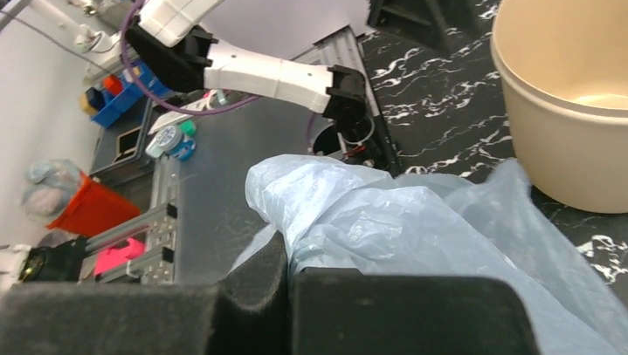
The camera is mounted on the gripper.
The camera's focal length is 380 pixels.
Estimate how far from the lens the surface at (208, 283) is. 728 millimetres
Estimate how far from the lens the surface at (45, 41) is. 2526 millimetres
Estimate how far from the lens the surface at (255, 39) is. 883 millimetres
Estimate how far from the lens the surface at (224, 190) is. 828 millimetres
Estimate how far from the lens the surface at (562, 202) is. 485 millimetres
Estimate how far from the lens the surface at (177, 128) is. 911 millimetres
